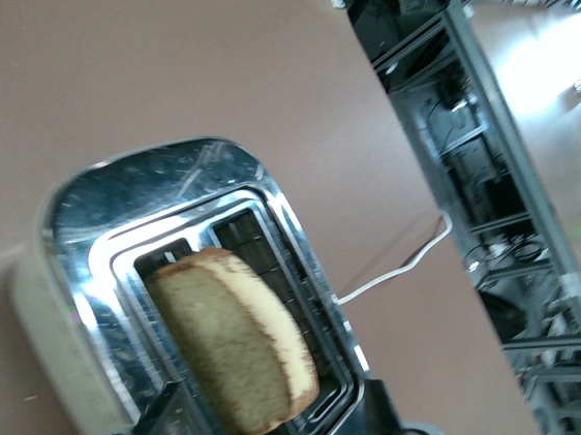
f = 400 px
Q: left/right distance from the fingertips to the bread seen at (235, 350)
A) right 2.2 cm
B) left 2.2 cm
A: B) left 2.2 cm
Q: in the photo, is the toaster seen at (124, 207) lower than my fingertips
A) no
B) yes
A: A) no
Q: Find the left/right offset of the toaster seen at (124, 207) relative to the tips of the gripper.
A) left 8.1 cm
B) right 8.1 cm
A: A) left 8.1 cm
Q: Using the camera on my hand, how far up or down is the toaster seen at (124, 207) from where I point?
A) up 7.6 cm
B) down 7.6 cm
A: A) up 7.6 cm
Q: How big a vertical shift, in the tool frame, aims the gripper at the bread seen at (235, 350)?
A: up 0.6 cm
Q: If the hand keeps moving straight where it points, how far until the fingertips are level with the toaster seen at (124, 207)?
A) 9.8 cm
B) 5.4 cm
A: B) 5.4 cm
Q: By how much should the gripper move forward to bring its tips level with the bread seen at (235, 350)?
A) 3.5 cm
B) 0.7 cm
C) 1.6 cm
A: A) 3.5 cm
